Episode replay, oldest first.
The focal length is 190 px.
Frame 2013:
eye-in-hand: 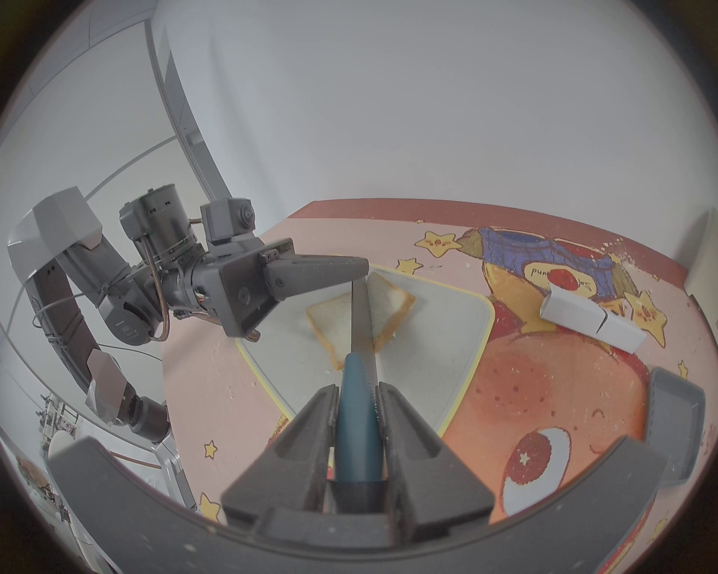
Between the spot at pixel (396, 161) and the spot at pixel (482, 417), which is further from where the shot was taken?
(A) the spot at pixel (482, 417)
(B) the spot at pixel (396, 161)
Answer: (B)
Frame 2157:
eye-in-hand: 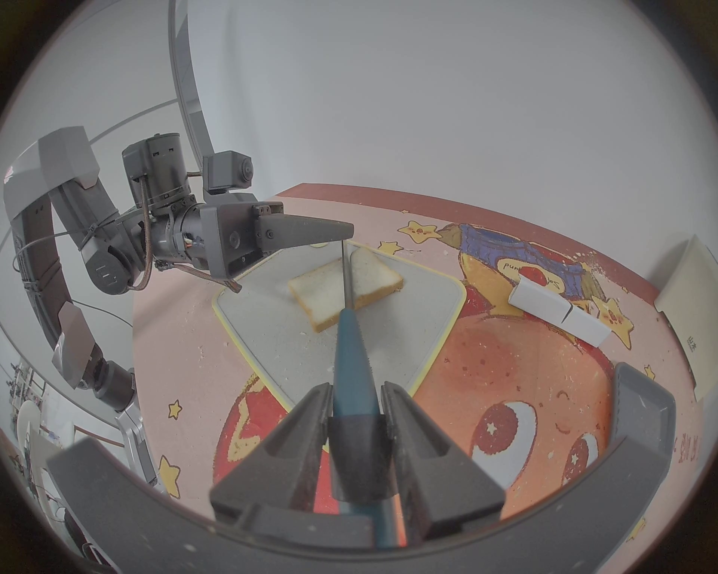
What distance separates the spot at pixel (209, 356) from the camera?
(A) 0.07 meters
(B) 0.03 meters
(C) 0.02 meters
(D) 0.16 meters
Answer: (D)
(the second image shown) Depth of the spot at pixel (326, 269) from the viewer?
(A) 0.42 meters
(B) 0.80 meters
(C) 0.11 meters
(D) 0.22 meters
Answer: (D)
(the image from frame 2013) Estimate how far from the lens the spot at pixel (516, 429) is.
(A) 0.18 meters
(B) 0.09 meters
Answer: (B)
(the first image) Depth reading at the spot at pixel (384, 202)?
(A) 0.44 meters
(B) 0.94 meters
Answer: (A)
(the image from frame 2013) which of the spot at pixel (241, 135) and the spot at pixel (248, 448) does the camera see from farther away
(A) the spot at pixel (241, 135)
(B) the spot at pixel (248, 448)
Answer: (A)
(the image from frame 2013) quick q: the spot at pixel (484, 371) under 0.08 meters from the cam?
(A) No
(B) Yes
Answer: (A)
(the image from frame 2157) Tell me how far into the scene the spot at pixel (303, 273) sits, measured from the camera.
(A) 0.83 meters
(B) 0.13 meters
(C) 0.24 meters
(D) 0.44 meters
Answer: (C)
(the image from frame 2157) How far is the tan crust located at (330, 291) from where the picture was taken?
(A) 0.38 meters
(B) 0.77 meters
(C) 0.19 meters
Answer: (C)
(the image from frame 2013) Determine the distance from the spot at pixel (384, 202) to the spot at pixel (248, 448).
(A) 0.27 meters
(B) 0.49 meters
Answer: (B)
